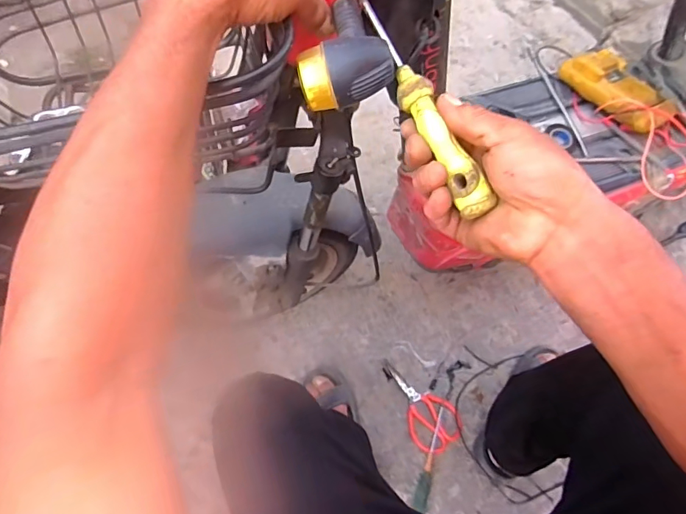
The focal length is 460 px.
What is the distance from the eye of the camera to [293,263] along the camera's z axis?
2.265 feet

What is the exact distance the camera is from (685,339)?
267 mm

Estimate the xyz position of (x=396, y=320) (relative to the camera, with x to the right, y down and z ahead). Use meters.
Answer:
(0.119, 0.141, 1.022)

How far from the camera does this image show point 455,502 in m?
0.858

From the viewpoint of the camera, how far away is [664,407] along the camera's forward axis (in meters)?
0.281

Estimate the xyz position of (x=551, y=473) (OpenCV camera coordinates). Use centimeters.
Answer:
(40.9, 42.5, 90.0)

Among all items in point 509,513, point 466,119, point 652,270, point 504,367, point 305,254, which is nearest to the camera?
point 652,270

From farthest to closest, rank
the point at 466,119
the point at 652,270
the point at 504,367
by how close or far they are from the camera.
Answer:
the point at 504,367 > the point at 466,119 > the point at 652,270

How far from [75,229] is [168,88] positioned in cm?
9.1

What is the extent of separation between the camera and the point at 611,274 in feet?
0.885

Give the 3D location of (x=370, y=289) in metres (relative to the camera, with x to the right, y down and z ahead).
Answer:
(0.061, 0.074, 1.037)

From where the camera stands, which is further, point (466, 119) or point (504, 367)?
point (504, 367)

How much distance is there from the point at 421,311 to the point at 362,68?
77.4 centimetres

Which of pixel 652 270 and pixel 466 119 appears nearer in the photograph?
pixel 652 270

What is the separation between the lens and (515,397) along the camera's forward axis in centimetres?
73.6

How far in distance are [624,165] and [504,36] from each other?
87.0 centimetres

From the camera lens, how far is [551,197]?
269mm

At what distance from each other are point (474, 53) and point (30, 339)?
144.8 centimetres

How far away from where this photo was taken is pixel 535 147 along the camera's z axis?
271mm

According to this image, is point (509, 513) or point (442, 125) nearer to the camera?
point (442, 125)

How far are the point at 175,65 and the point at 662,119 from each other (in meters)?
0.783

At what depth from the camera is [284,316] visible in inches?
39.89

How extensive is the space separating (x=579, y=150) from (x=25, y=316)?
810 millimetres
